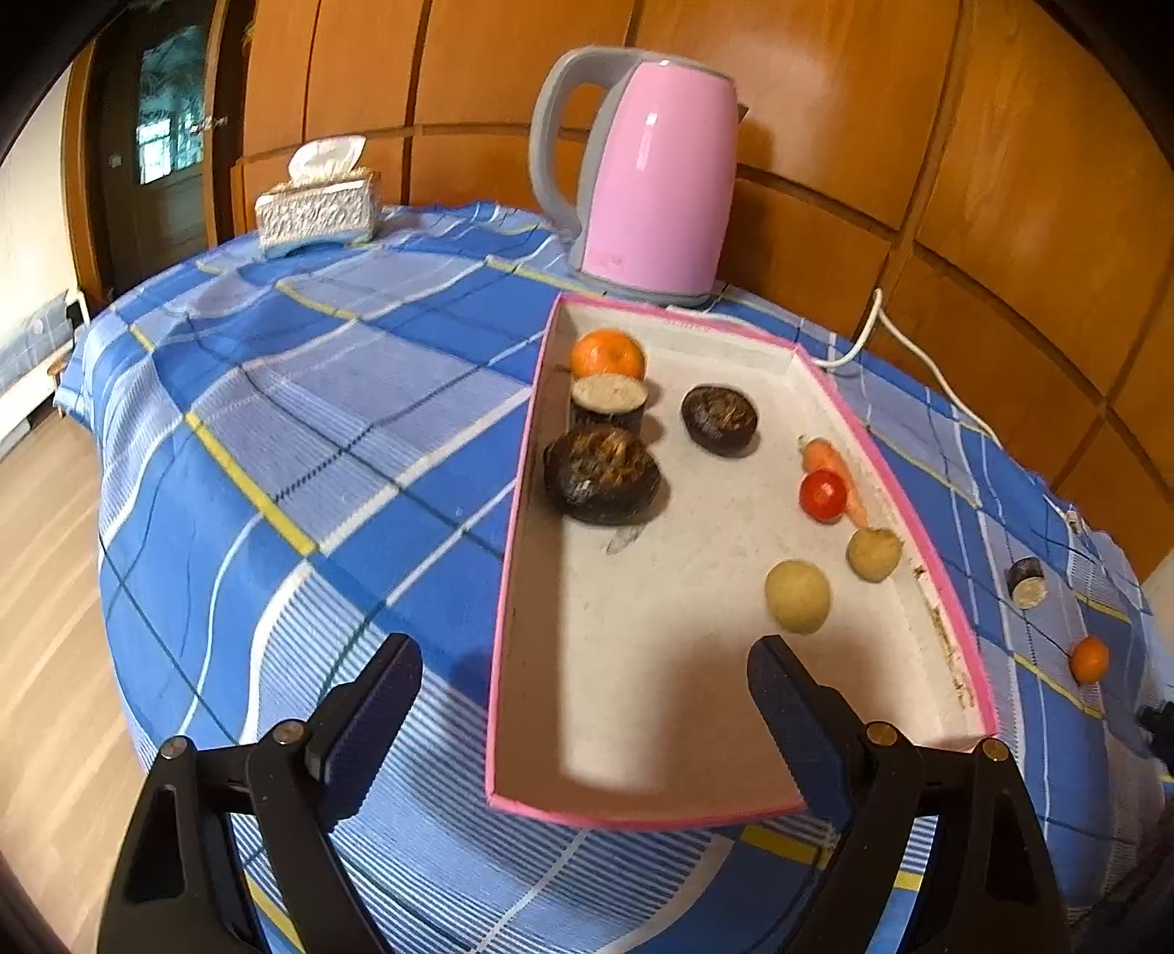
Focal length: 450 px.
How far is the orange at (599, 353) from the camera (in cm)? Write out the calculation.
Actual span ≈ 3.9 cm
Edge pixels: (570, 353), (643, 354)
Span in pixels = √((643 − 570)² + (354 − 353)²) = 73 px
Depth = focal length × actual span ÷ span in pixels = 450 × 3.9 ÷ 73 = 24.0 cm
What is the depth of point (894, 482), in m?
0.197
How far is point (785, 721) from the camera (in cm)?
8.5
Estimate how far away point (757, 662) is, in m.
0.106
